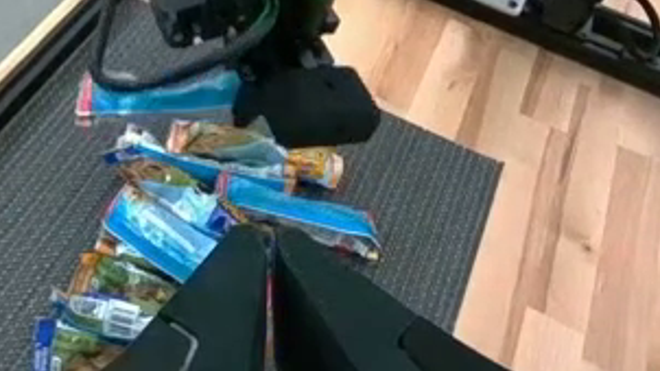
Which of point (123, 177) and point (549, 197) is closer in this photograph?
point (123, 177)

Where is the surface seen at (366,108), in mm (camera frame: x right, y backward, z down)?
(18, -395, -43)

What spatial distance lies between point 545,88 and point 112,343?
45.4 cm

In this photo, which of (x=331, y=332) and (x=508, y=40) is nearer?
(x=331, y=332)

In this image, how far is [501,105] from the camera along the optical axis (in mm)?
654

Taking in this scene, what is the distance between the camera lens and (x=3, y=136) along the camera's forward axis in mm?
500

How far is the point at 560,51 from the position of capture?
2.328 ft

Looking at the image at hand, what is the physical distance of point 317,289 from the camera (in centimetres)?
8.4

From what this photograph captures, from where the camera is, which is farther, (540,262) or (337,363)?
(540,262)

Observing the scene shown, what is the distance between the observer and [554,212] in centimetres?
60.1

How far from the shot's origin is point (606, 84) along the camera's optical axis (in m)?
0.70

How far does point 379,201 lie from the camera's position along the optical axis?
56.2 centimetres

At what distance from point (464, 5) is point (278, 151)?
281 millimetres

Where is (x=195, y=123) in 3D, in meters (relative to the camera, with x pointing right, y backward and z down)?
(-0.104, -0.535, -0.048)

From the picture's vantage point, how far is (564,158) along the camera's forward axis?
2.093 feet

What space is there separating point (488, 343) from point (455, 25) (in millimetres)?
316

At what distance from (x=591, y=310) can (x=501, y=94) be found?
202mm

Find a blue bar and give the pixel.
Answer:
[178, 90]
